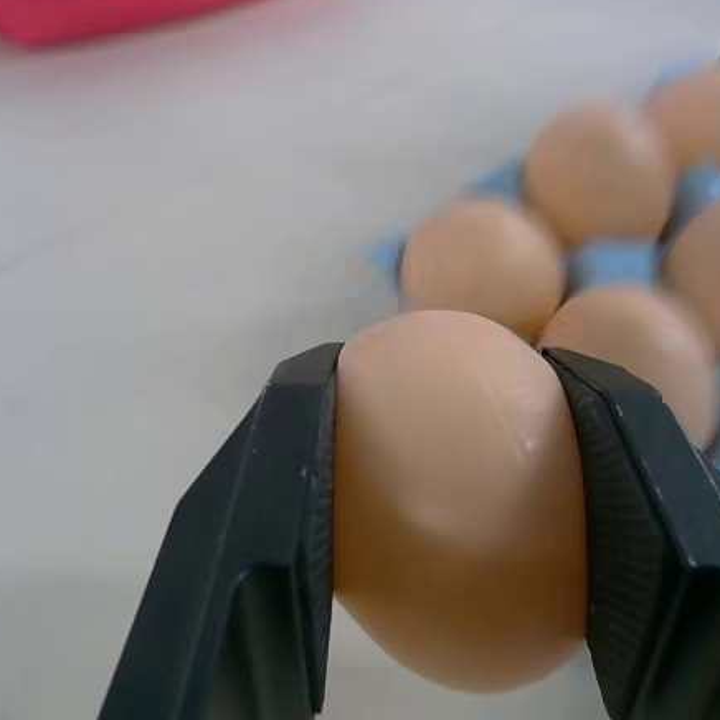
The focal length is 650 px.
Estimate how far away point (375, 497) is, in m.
0.08
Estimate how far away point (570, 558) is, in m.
0.07
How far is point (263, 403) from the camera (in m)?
0.08
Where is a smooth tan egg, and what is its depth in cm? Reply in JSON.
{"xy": [459, 497], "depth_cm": 7.5}
